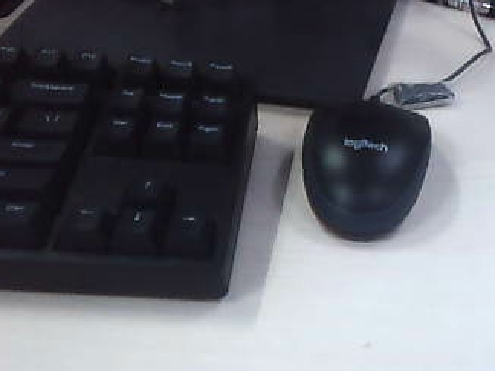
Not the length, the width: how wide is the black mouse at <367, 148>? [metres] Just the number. 0.056
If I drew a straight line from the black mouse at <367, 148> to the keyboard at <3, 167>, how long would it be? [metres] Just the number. 0.152
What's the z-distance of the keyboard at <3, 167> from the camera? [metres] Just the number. 0.280
